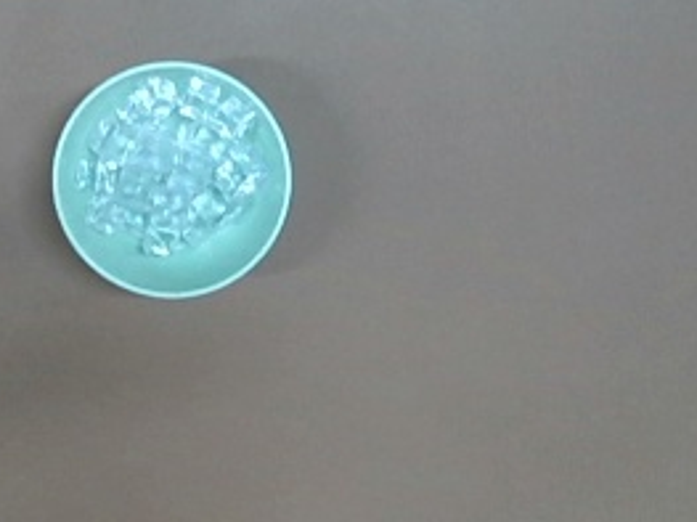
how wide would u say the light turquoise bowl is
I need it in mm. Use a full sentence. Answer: The light turquoise bowl is approximately 137 mm in width.
